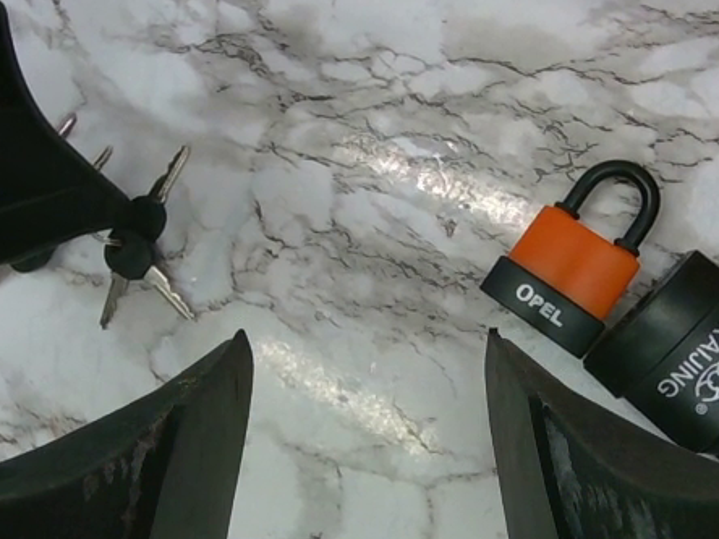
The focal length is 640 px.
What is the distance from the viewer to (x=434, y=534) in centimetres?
26.1

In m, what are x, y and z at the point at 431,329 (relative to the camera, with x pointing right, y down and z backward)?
(0.030, 0.025, -0.266)

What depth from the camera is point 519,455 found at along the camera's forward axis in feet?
0.360

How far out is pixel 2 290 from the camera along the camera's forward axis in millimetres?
354

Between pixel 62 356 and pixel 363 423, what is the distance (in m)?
0.169

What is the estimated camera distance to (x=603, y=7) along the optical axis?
247 mm

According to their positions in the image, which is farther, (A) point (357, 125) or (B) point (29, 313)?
(B) point (29, 313)

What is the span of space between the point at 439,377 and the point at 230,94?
16.6 centimetres

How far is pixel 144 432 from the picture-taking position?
0.092 metres

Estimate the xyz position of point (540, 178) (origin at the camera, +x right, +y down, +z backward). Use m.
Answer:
(0.073, -0.037, -0.253)

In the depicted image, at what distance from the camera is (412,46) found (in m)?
0.275

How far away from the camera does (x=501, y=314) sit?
25.6 cm

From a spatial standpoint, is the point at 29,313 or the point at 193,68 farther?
the point at 29,313

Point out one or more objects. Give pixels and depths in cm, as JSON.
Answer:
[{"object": "orange padlock", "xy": [570, 266], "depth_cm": 22.6}, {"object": "black padlock", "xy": [714, 361], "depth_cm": 20.3}]

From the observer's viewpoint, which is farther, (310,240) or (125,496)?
(310,240)

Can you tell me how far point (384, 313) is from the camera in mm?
274

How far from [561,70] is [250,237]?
155 mm

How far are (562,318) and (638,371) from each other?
0.102ft
